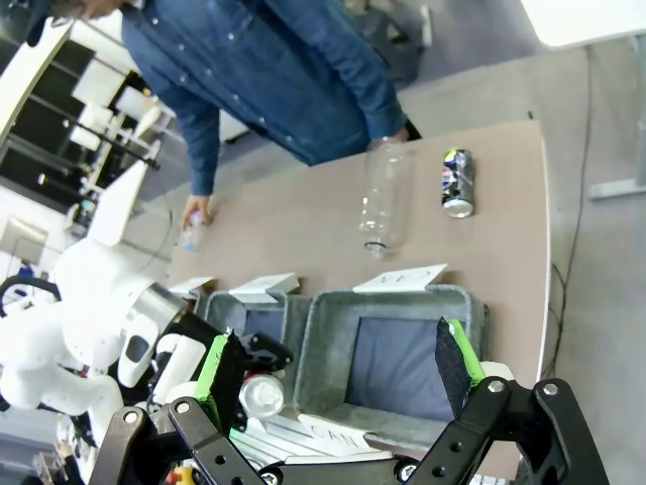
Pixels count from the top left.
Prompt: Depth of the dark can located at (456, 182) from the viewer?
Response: 0.589 m

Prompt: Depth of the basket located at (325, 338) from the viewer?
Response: 0.645 m

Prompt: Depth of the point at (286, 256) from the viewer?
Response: 0.875 m

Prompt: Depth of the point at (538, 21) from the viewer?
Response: 0.605 m

